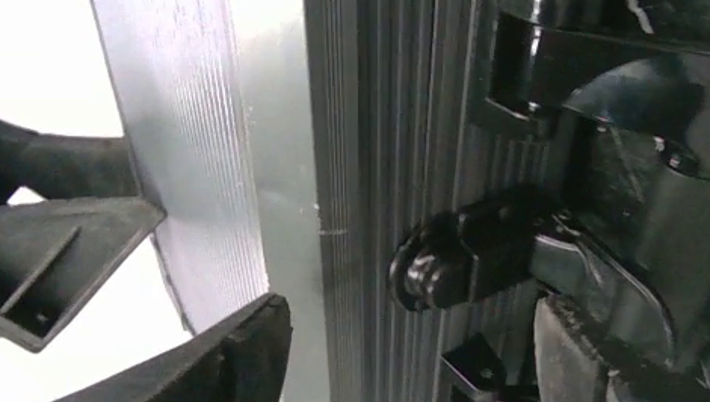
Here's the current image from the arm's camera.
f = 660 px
Could you estimate how far the spot at (263, 183) is from the camera? In centimeters, please. Answer: 15.0 cm.
Which is the far one, the spot at (104, 342) or the spot at (484, 145)? Answer: The spot at (104, 342).
Distance, the spot at (662, 180) to the spot at (104, 342)? In centimeters, please. Answer: 79.7 cm.
depth from camera for the spot at (689, 151)
In centimeters, please. Answer: 12.9 cm.
Give me the depth of the spot at (547, 315). In centimeters, please. Answer: 12.2 cm.
Need depth of the spot at (662, 180) from the camera. In centimeters, please. Answer: 13.8 cm.
Estimate how far the spot at (349, 86) lies from the spot at (547, 315) in the physical scene. In centimeters, please. Answer: 5.9 cm.
